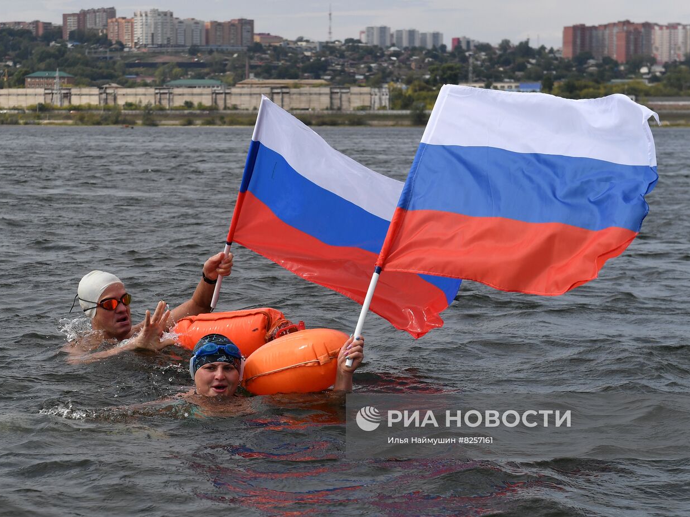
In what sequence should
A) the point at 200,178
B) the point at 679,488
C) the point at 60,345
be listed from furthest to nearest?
the point at 200,178
the point at 60,345
the point at 679,488

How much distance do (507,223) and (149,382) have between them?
3.59 m

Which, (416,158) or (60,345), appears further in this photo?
(60,345)

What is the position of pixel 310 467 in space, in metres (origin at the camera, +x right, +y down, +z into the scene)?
(-0.23, 1.39, 6.50)

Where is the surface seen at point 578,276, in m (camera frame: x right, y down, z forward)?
(1.57, 0.12, 6.51)

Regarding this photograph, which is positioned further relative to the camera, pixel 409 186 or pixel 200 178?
pixel 200 178

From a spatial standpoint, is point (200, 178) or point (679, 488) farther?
point (200, 178)

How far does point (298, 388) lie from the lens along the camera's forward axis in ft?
24.6

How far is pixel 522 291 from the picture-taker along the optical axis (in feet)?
22.1

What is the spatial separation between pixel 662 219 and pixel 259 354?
1984 centimetres

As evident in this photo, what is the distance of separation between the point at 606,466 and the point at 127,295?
4770 millimetres

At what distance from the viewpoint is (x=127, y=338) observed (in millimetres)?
9181

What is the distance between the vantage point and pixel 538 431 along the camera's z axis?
7331 mm

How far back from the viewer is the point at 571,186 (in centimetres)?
677

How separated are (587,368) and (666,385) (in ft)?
2.71

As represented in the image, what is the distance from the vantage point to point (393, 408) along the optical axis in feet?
25.6

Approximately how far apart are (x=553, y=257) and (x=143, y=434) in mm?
3209

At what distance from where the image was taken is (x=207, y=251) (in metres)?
18.0

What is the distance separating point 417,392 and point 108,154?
52148 mm

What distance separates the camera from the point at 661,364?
9.59 metres

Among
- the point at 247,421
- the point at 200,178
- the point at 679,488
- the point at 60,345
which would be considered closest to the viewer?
the point at 679,488

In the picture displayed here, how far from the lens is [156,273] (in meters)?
15.0

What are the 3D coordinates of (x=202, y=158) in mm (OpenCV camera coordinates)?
(-8058, -5688, 55226)
